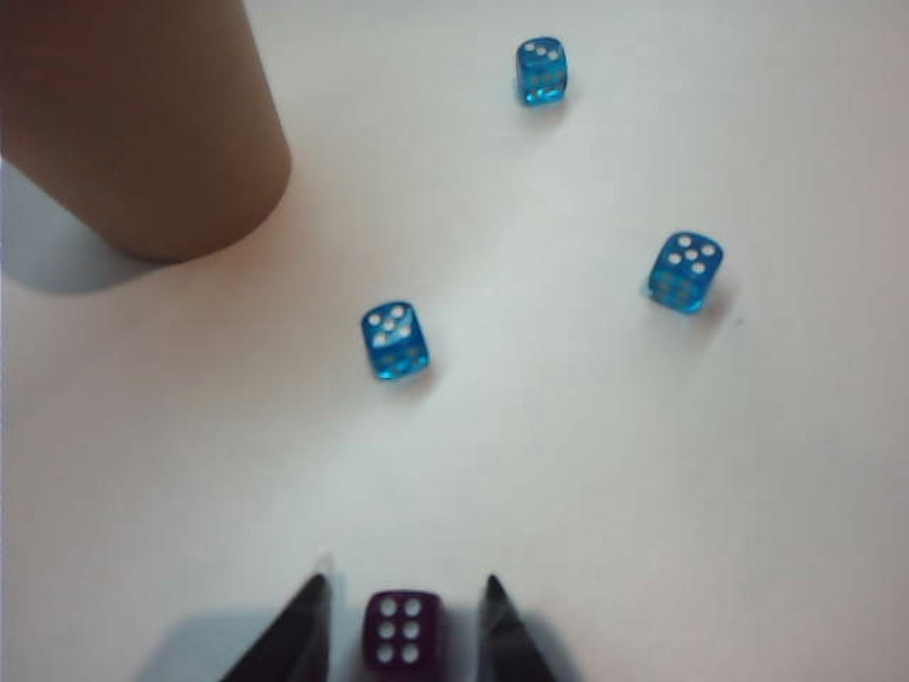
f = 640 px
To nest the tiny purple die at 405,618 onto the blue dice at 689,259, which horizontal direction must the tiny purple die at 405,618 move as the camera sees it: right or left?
Right

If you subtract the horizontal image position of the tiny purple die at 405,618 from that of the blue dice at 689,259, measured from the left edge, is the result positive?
Yes

